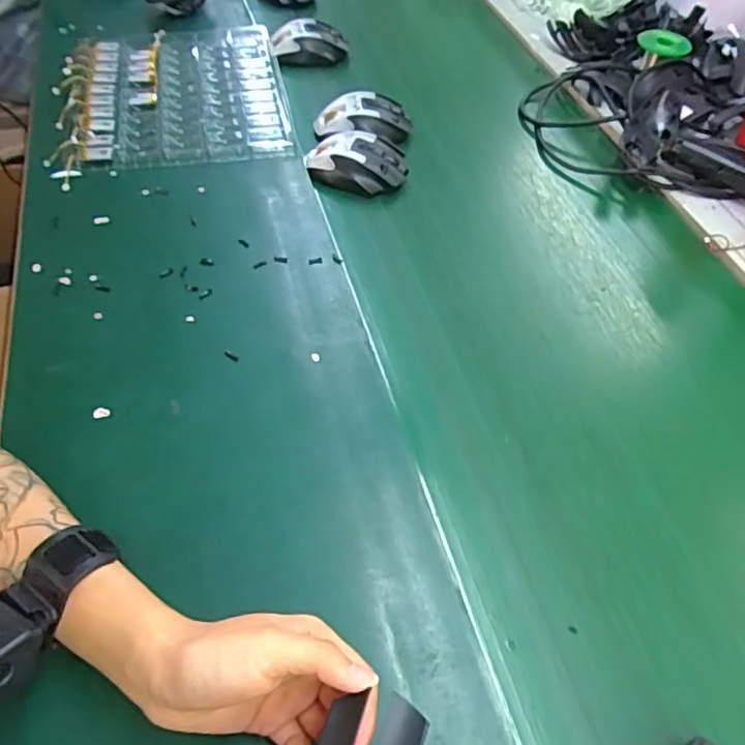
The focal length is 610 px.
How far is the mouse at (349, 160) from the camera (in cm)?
69.2
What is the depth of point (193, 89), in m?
0.757
